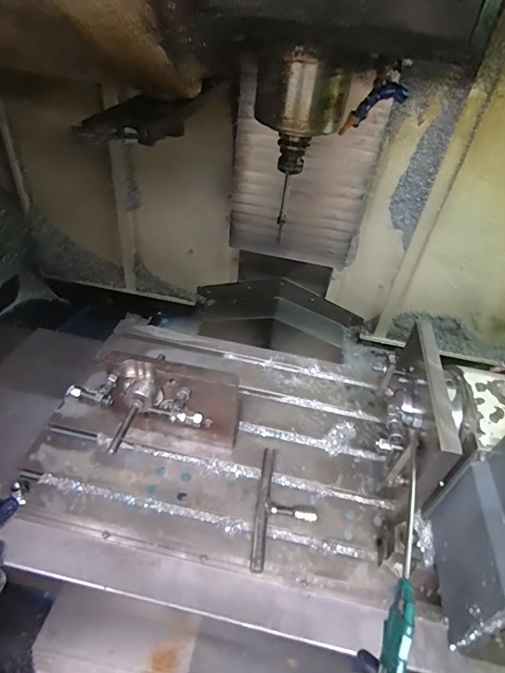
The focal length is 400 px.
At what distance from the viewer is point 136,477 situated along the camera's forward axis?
31.17 inches

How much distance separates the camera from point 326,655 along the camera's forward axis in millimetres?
806

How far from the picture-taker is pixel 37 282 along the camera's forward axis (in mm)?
1826

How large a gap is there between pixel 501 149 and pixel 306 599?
4.247 ft

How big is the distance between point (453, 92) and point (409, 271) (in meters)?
0.568

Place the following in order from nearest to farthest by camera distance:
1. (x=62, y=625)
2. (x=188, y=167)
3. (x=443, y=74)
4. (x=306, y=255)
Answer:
(x=62, y=625)
(x=443, y=74)
(x=188, y=167)
(x=306, y=255)

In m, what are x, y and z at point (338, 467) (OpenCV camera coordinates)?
(0.183, 0.280, 0.862)

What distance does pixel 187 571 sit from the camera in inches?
28.96

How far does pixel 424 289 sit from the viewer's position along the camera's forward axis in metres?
1.518

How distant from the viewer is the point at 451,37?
18.75 inches

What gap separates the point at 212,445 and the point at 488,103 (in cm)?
117.5

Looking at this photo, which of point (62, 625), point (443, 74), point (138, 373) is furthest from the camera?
point (443, 74)

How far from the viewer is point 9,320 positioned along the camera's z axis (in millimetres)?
1779

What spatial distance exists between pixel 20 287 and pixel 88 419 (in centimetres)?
120.1

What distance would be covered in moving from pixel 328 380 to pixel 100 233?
118.9 cm

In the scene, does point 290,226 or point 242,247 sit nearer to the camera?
point 290,226

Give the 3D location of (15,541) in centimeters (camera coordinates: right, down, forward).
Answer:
(-44.3, 38.2, 75.1)

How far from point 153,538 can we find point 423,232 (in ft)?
4.043

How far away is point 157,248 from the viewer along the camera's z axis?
1636 mm

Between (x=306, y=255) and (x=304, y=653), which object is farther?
(x=306, y=255)

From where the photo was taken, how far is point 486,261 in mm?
1415

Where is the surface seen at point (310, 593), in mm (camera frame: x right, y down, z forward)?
(106, 468, 730)

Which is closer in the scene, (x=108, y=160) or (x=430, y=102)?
(x=430, y=102)
